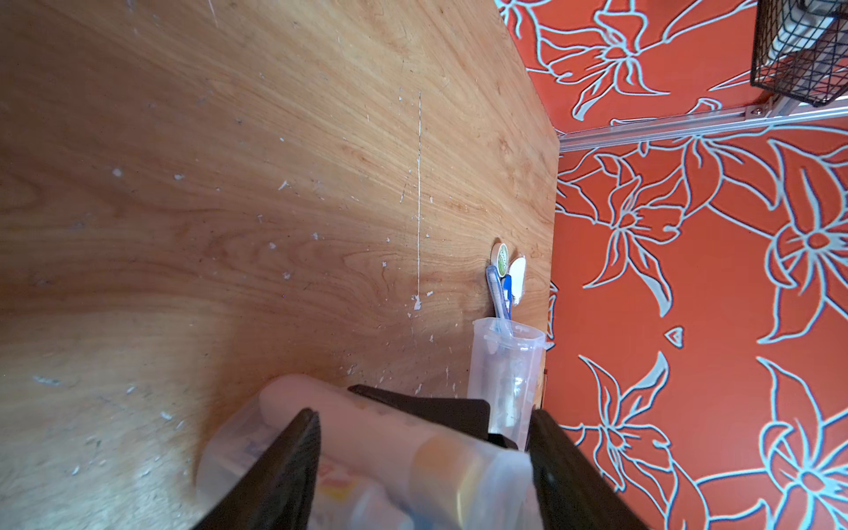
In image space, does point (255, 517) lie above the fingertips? No.
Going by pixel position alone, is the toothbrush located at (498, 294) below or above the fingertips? Above.
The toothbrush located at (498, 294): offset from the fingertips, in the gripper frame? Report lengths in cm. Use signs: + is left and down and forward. -9.4, 13.3, 26.9
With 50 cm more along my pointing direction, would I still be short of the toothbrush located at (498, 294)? No.
